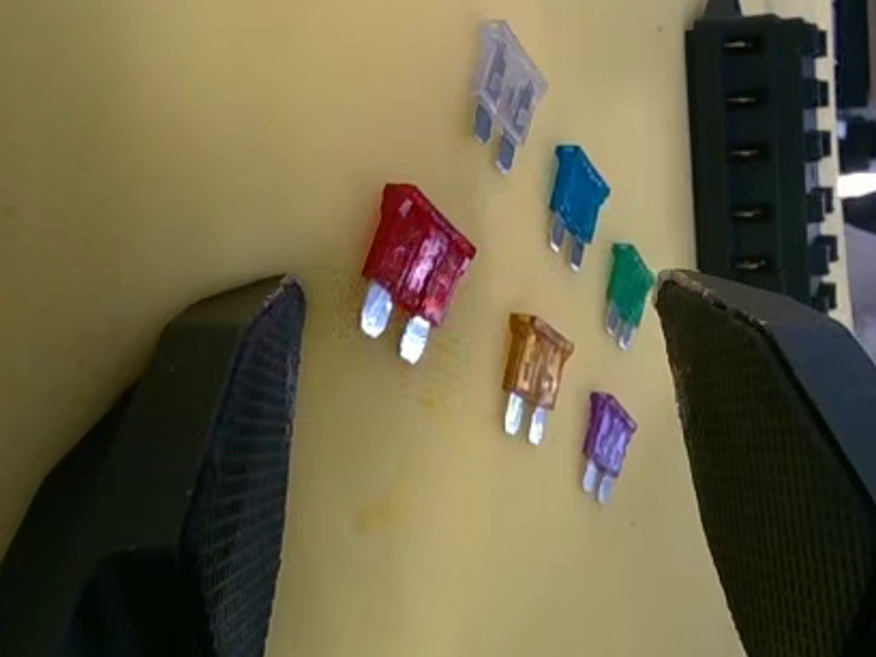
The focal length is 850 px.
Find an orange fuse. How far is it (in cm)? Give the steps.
Location: (540, 352)
Endpoints: (529, 441), (543, 322)
Span in pixels = sqrt((543 - 529)^2 + (441 - 322)^2) = 120 px
Physical span: about 2.2 cm
Depth = focal length * physical span / span in pixels = 850 * 2.2 / 120 = 15.6 cm
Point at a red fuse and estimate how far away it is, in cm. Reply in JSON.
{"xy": [423, 255], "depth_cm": 11.8}
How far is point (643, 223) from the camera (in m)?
0.196
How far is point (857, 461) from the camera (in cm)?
6.0
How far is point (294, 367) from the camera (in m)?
0.083
